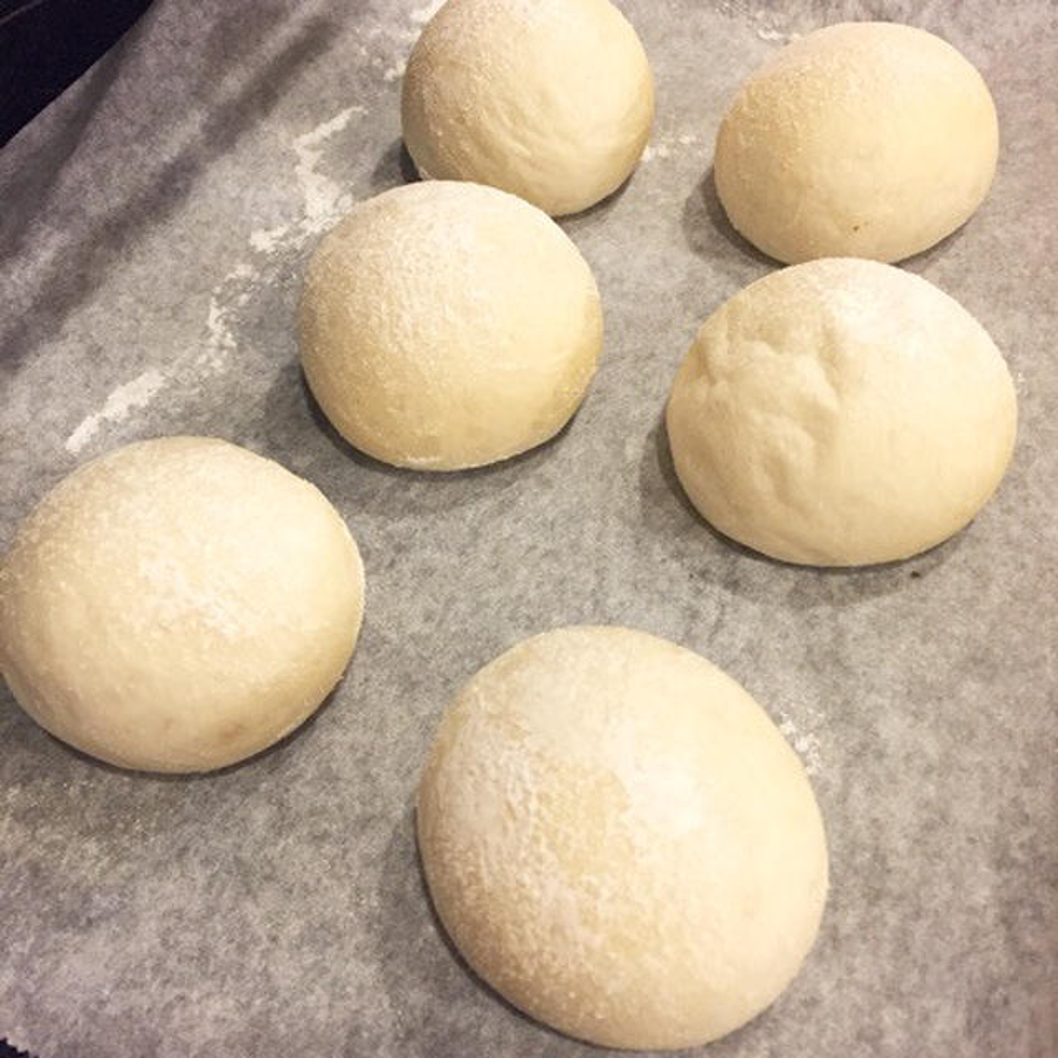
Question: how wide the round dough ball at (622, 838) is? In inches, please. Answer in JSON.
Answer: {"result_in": 3.5}

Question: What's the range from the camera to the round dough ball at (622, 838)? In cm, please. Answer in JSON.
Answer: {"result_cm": 32.5}

